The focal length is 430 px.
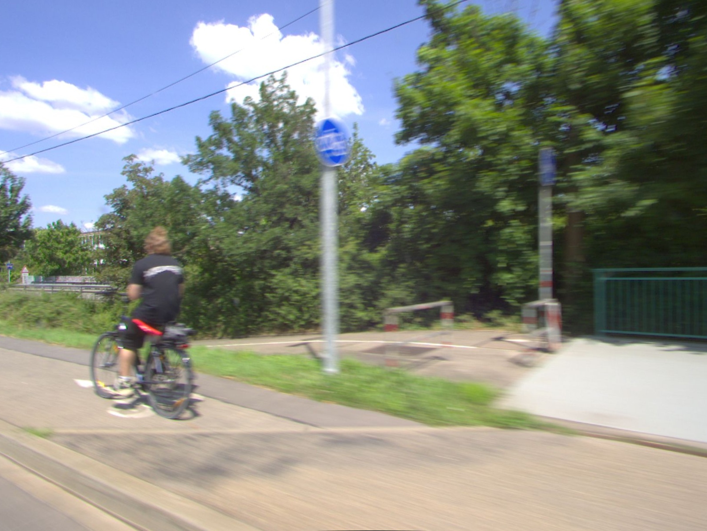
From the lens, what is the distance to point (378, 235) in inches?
493

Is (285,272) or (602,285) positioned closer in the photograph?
(602,285)

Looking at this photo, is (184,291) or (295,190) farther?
(295,190)

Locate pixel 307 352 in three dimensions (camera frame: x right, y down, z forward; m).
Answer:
(-0.89, 1.61, 8.35)

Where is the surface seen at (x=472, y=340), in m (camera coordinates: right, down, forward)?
(2.47, 1.50, 8.92)

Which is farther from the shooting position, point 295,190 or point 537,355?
point 295,190

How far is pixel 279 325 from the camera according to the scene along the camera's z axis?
14.8 meters

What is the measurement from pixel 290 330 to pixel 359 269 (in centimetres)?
360

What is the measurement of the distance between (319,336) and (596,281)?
6734 mm

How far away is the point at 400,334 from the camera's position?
34.3ft

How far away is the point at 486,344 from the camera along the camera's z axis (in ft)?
26.9

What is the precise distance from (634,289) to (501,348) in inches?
153

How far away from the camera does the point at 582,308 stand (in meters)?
9.22

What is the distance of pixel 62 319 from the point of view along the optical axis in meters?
11.4

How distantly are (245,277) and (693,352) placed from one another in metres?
14.0

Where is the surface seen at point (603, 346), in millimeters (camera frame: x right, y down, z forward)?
(4481, 1391, 7566)

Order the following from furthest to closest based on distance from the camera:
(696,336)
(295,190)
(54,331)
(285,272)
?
1. (295,190)
2. (285,272)
3. (54,331)
4. (696,336)

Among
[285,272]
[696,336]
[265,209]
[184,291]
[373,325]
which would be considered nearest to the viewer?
[184,291]

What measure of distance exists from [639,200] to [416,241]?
17.2 feet

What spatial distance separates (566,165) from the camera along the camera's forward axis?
30.5ft

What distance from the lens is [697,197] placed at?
7.51m

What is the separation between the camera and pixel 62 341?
8314mm

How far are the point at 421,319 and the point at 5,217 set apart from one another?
15.7 metres
